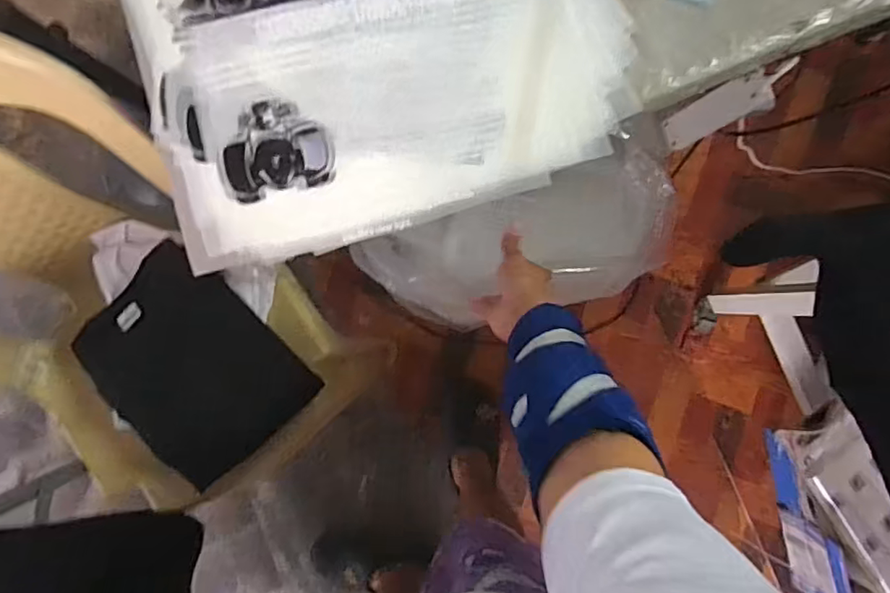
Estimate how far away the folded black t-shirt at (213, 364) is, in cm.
78.7
